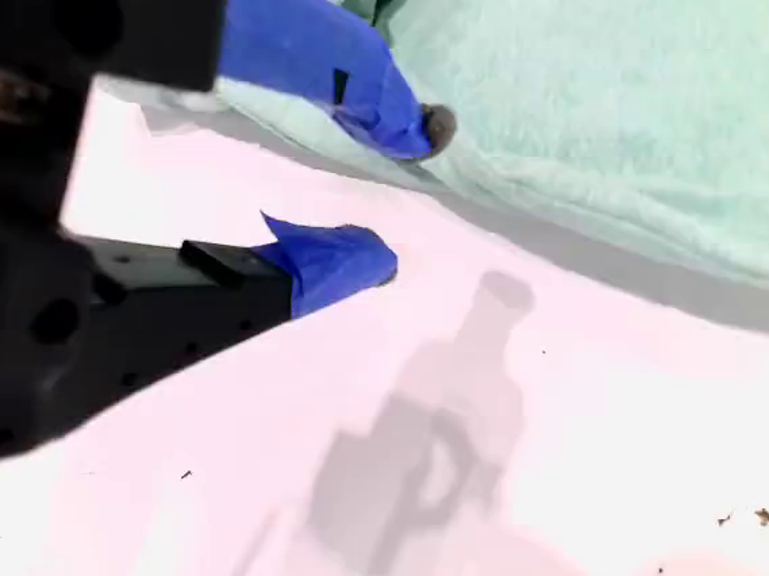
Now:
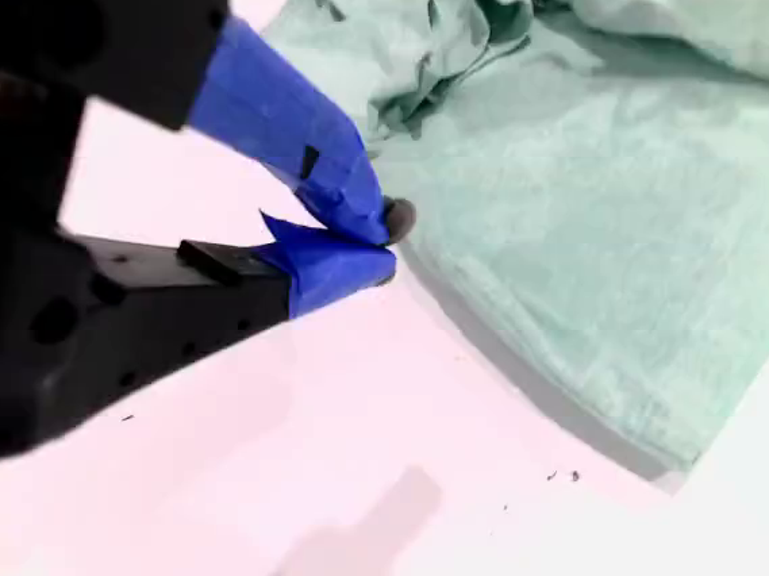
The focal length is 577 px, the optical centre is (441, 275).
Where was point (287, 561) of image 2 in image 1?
out of view
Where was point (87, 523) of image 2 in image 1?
out of view
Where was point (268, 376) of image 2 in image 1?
[318, 438]
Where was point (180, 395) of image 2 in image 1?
[231, 465]
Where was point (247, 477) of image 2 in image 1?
[318, 570]
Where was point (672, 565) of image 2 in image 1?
out of view
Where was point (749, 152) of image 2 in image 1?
out of view
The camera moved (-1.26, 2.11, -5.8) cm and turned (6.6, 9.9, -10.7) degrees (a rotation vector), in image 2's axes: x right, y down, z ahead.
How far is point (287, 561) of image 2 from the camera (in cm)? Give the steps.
Same point in image 1: out of view, so can't triangulate
Depth ≈ 18.6 cm
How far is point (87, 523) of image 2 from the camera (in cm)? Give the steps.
Same point in image 1: out of view, so can't triangulate
Depth ≈ 21.4 cm
